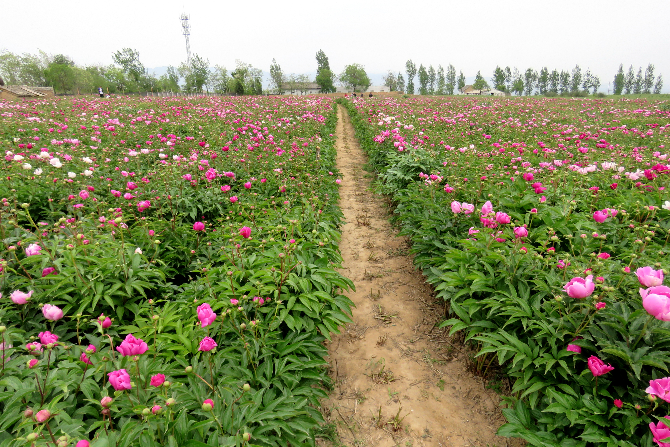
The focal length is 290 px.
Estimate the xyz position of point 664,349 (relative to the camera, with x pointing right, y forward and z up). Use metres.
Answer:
(1.91, 1.69, -0.73)

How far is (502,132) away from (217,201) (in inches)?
308

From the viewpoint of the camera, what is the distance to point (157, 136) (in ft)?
21.4

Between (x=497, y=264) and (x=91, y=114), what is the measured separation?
458 inches

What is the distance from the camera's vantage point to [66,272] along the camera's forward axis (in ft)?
7.10

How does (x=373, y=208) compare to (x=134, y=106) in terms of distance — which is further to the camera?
(x=134, y=106)

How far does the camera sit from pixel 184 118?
367 inches

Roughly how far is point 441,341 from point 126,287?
2.80 metres

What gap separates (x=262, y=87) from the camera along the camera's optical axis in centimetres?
5859

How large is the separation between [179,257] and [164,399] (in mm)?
1936

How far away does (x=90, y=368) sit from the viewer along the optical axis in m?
1.67

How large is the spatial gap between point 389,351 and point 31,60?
3327 inches

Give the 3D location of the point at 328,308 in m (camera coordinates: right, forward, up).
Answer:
(-0.06, 2.45, -0.71)

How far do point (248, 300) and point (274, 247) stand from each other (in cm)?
60

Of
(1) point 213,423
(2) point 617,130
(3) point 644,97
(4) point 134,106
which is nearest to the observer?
(1) point 213,423

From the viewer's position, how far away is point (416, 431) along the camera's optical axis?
2141 mm

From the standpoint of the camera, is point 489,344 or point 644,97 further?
point 644,97

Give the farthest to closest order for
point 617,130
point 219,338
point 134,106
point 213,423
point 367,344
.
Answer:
1. point 134,106
2. point 617,130
3. point 367,344
4. point 219,338
5. point 213,423

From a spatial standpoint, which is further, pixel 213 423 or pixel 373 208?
pixel 373 208

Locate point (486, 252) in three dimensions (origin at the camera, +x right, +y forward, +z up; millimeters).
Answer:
(1353, 2604, -254)

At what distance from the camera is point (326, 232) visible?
3271 millimetres

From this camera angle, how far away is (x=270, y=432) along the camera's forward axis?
1.64 m

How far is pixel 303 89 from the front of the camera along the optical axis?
78438 mm
